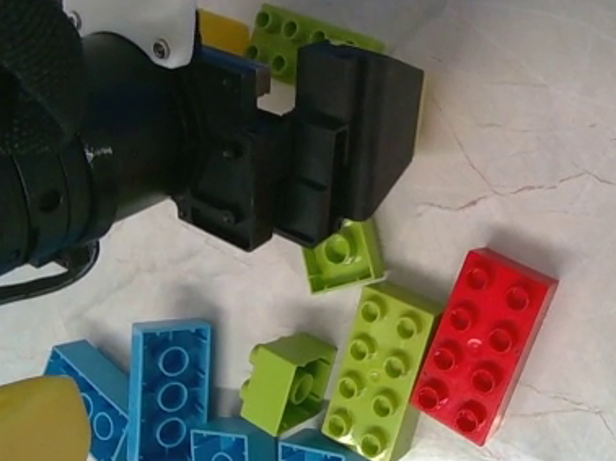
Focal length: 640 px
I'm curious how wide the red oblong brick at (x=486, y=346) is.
approximately 3.3 centimeters

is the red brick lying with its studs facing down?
No, the red brick's studs are facing up.

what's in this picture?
A black gripper reaches over a light marble-like surface scattered with chunky toy bricks in several colours, with a rounded yellow object at the lower left.

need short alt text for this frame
Black robot gripper above scattered toy building bricks on a pale, veined surface.

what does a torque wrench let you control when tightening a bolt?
How much torque is applied

